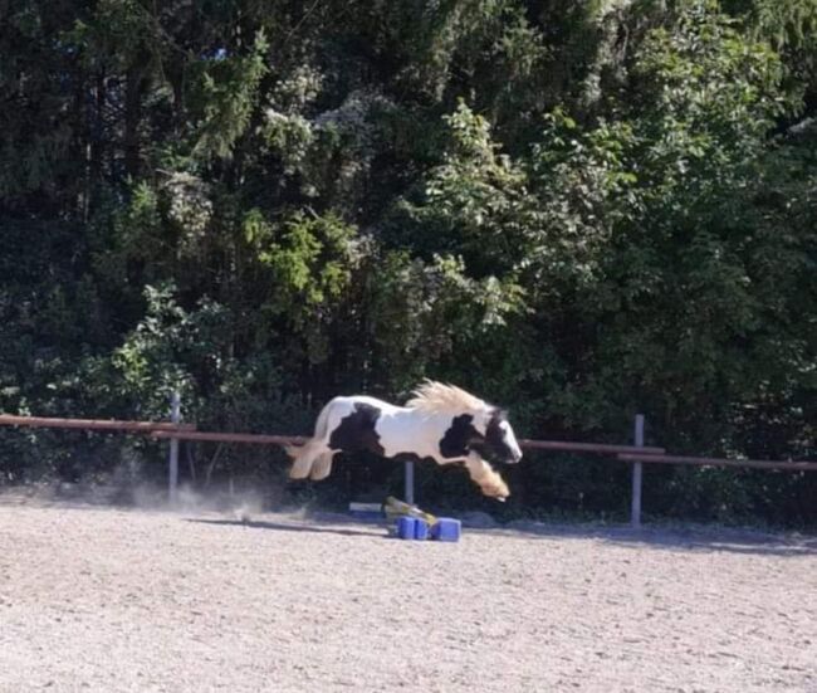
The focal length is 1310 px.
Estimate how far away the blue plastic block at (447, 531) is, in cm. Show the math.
Endpoints: (429, 529), (461, 529)
Real size: about 31.4 cm
Size in the image = 461 - 429 = 32 px
Distance from the camera = focal length * real size / size in the image = 1310 * 31.4 / 32 = 1285.4 cm
